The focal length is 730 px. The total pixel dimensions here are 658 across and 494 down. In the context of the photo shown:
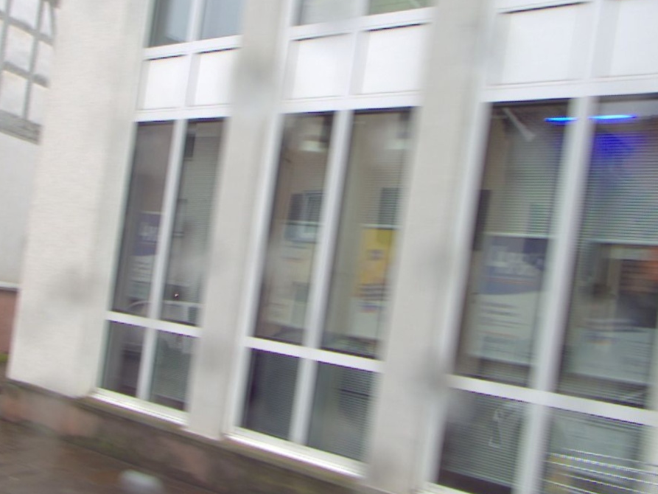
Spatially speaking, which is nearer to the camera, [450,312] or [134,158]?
[450,312]

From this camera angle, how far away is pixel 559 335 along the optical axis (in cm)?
483

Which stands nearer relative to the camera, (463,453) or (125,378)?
(463,453)

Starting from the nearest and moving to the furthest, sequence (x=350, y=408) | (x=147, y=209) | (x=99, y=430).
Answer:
(x=350, y=408)
(x=99, y=430)
(x=147, y=209)

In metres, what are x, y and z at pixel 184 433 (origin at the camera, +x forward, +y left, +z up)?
(6.00, 1.23, -1.52)

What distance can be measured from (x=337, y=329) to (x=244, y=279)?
0.88 meters

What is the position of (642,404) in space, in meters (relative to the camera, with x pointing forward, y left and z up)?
(4.86, -1.99, -0.98)

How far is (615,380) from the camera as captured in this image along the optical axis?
193 inches

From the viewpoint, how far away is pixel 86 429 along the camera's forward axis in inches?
256

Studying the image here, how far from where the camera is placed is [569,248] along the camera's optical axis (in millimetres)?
4888

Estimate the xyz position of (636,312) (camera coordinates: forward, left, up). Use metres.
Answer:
(4.87, -1.93, -0.42)

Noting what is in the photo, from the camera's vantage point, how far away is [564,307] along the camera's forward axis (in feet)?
15.9

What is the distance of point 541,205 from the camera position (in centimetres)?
536

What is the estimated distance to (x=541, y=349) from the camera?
4.90m

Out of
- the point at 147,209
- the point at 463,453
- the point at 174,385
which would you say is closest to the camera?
the point at 463,453

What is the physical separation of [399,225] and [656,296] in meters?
1.75

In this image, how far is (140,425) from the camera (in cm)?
617

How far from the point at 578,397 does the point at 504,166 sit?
1.69 meters

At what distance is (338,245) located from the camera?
19.1 ft

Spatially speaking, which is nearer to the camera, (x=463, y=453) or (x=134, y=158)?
(x=463, y=453)

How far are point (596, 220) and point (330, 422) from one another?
2491 millimetres

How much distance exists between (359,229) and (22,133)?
884 centimetres

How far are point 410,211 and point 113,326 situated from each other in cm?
347
